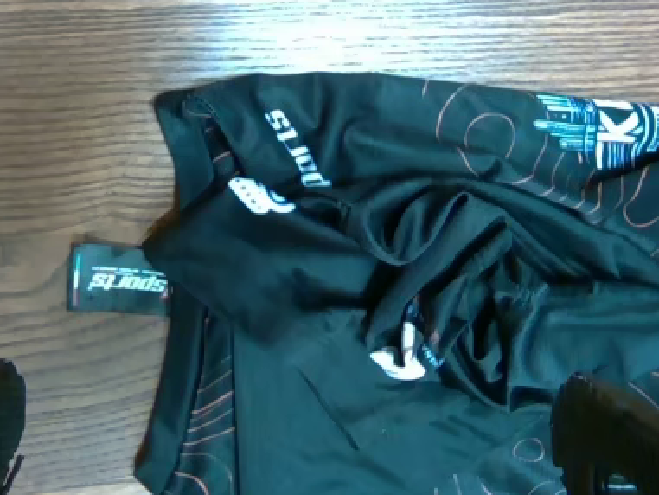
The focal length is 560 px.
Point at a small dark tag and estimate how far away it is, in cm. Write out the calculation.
Location: (120, 286)
Opposite edges: (71, 276), (166, 282)
Span in the image = sqrt((166 - 71)^2 + (282 - 276)^2) = 95 px
True span: about 4.0 cm
Depth = focal length * true span / span in the image = 560 * 4.0 / 95 = 23.6 cm
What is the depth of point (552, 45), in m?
0.25
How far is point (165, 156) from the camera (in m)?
0.24
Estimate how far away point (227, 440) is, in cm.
26.2
